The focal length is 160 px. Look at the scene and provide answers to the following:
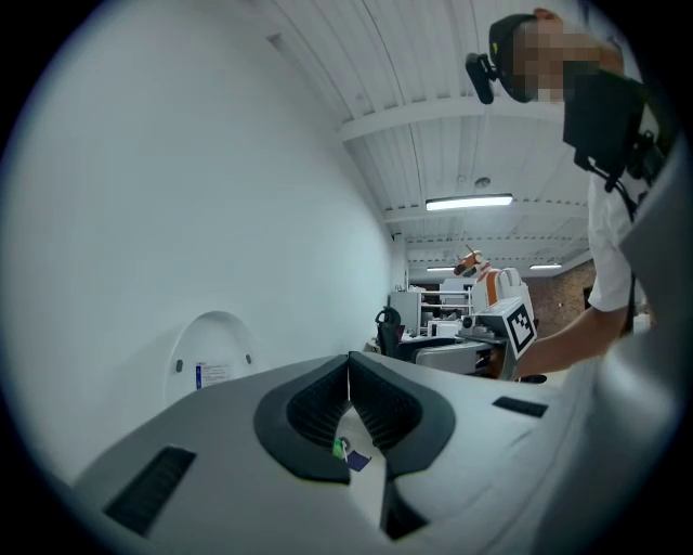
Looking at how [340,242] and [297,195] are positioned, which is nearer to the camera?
[297,195]

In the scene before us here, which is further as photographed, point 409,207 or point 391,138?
point 409,207

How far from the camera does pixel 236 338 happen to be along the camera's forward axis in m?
0.53

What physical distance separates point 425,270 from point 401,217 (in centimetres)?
236.7

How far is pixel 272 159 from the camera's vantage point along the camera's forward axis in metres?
0.73

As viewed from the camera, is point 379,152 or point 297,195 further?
point 379,152

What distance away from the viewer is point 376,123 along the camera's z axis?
1.22 meters

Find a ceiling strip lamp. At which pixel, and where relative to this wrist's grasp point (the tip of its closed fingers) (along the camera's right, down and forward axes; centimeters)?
[468,203], offset (148.4, -94.7, 157.4)

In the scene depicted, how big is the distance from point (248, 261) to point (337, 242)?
0.81 m

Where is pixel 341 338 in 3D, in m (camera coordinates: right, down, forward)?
(-0.064, 0.564, 1.378)

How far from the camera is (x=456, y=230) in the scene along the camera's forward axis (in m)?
3.13

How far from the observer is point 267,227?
740mm

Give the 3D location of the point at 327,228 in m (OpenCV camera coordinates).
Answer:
(-0.164, -0.356, 1.221)

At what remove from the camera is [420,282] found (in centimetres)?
466.2

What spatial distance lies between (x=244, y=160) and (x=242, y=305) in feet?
2.15

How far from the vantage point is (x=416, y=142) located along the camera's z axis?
146.5cm

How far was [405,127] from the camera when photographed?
1314 millimetres

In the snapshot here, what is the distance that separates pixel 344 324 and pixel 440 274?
408.0cm
